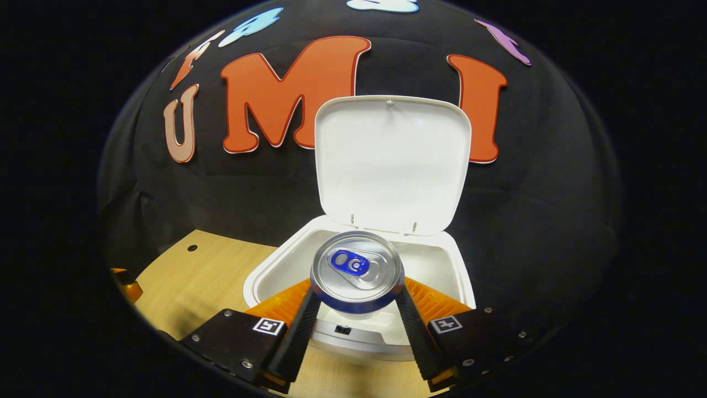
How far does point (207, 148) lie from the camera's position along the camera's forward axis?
1.122 ft

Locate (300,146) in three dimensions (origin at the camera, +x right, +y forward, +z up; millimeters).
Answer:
(-112, 340, 134)

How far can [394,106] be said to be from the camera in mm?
168

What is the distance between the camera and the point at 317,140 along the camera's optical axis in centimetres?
21.5

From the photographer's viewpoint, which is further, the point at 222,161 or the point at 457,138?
the point at 222,161

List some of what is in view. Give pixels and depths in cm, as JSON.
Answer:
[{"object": "blue aluminium pop can", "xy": [356, 270], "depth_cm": 10.2}, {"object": "white plastic bin", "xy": [458, 276], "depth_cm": 15.1}]

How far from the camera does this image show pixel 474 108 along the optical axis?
25.7 centimetres

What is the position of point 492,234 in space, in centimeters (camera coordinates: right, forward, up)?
(44.3, 43.4, -11.2)

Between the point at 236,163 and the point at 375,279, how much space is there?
44.7cm

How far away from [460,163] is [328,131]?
16.6 cm

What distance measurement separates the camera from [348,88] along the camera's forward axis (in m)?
0.27

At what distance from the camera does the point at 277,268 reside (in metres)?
0.15

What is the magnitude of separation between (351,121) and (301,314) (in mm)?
217

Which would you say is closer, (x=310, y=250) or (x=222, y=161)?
(x=310, y=250)

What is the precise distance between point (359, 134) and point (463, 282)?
21.9cm

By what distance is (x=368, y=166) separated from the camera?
214mm

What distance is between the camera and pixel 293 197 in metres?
0.42

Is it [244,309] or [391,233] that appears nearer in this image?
[391,233]
